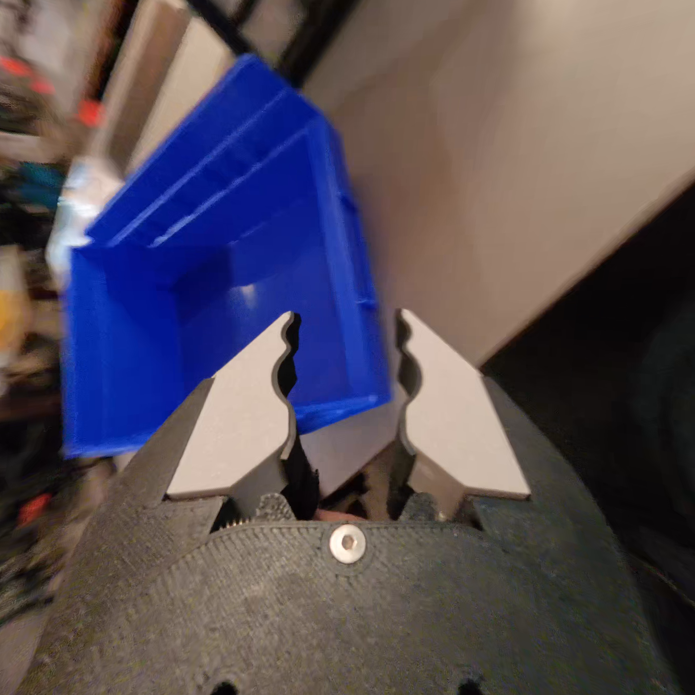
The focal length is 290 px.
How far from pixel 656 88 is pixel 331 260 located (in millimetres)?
193

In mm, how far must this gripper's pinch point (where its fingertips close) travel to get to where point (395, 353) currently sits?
78

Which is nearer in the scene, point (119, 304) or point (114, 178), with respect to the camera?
point (119, 304)

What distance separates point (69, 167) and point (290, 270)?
15.911 ft

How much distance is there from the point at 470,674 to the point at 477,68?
0.296 metres

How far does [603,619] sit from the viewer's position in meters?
0.045

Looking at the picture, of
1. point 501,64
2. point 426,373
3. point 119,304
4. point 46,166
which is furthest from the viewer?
point 46,166

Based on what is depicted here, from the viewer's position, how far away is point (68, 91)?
133.4 cm

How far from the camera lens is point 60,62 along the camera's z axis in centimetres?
132.5

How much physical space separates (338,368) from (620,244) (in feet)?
0.620

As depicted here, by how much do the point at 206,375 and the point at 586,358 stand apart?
0.401m

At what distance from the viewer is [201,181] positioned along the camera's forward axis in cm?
23.9

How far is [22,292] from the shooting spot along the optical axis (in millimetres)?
1762

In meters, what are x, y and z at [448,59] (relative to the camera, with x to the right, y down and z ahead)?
(0.074, -0.211, 0.213)

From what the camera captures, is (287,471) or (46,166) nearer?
(287,471)

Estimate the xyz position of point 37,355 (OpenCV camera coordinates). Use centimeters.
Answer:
(-189.7, 5.0, 178.6)

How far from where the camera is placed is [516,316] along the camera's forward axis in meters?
0.179

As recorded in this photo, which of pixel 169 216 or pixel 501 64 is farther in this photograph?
pixel 169 216

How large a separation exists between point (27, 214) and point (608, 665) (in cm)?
470.1

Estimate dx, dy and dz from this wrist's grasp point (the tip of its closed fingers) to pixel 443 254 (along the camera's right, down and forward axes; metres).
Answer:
(0.067, -0.050, 0.053)

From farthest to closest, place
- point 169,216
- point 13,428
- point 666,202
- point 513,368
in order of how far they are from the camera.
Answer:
point 13,428, point 513,368, point 169,216, point 666,202

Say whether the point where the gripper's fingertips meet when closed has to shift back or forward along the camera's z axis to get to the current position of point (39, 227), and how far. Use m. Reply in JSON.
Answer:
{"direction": "forward", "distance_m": 2.967}

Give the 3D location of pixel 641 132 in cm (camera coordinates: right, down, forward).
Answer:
(15.6, -11.4, 15.5)

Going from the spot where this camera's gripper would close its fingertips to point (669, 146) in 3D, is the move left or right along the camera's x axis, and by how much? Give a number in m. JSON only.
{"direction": "right", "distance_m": 0.164}

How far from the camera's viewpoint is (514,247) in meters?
0.183

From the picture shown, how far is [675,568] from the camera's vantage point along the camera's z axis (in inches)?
8.40

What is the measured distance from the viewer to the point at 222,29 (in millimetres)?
227
